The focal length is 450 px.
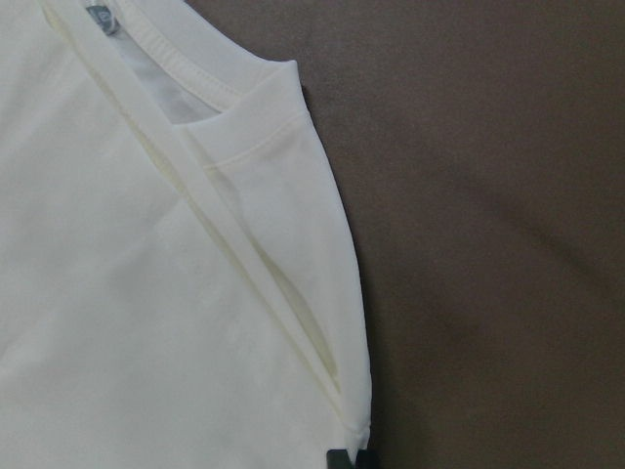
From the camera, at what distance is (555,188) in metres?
0.163

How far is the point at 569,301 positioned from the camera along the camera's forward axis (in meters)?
0.158

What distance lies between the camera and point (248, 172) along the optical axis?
185 millimetres

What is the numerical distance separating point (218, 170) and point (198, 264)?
39 mm

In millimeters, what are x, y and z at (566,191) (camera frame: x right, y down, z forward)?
(91, -15, 162)

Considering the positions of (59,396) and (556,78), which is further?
(59,396)

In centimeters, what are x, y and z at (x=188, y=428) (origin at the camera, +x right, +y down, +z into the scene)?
(-4.9, 7.6, 17.6)

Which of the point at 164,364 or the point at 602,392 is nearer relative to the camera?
the point at 602,392

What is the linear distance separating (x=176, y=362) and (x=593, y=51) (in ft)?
0.652

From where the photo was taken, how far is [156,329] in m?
0.184

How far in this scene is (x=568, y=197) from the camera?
0.162 metres

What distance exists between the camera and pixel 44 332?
195 mm

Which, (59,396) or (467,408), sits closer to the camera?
(467,408)

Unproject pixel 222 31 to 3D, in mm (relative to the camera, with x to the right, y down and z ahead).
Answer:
(-40, -89, 199)

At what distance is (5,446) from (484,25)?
0.863ft

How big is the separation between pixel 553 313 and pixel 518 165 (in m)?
0.054

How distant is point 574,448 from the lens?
0.152 metres

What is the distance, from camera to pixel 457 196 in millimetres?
170

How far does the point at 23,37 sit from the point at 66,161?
0.068m

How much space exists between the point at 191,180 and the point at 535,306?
141 millimetres

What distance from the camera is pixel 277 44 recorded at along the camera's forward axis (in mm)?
192
